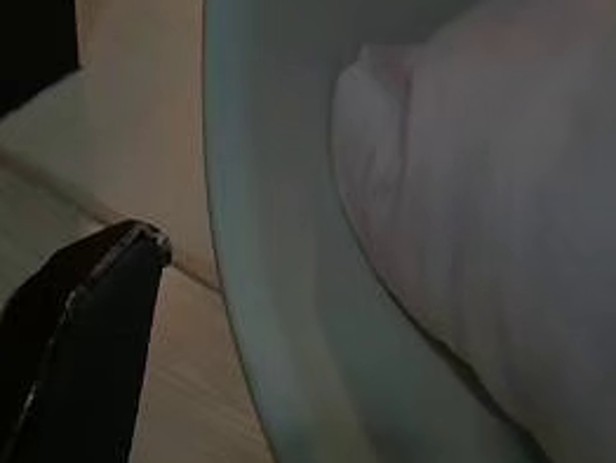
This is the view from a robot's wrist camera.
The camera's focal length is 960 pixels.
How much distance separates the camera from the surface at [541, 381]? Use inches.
Approximately 9 in
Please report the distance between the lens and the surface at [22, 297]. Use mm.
Approximately 90 mm
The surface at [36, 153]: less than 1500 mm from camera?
Yep
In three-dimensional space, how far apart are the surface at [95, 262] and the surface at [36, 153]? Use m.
Approximately 0.88 m
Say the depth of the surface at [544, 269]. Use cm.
Approximately 23 cm
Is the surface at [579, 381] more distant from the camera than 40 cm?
Nope
